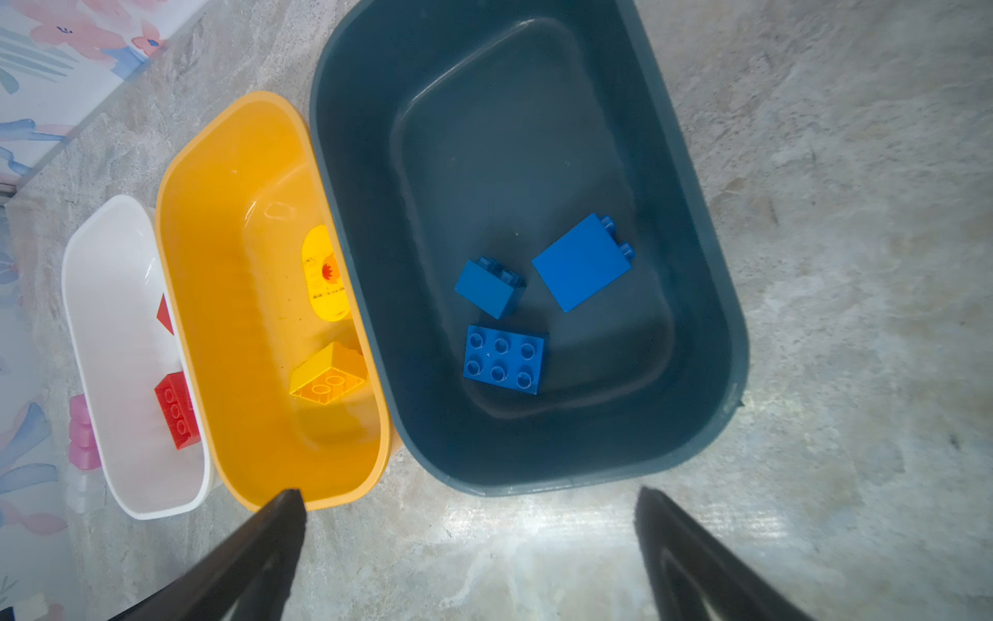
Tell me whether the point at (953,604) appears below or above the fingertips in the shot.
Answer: The point at (953,604) appears below the fingertips in the shot.
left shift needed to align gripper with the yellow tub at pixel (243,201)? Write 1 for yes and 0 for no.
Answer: 1
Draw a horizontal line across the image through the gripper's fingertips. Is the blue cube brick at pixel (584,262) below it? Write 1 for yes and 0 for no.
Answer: 0.
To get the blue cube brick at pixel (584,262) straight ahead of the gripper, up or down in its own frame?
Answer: In the end effector's frame, pointing straight at the blue cube brick at pixel (584,262) requires the gripper to move up.
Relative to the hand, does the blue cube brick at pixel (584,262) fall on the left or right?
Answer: Horizontally, the blue cube brick at pixel (584,262) is offset from the gripper to the right.
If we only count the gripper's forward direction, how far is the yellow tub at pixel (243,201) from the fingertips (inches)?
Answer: The approach-axis offset between the TCP and the yellow tub at pixel (243,201) is 9.6 in.
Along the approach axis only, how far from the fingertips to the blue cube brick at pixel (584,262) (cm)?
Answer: The approach-axis offset between the TCP and the blue cube brick at pixel (584,262) is 10.4 cm.
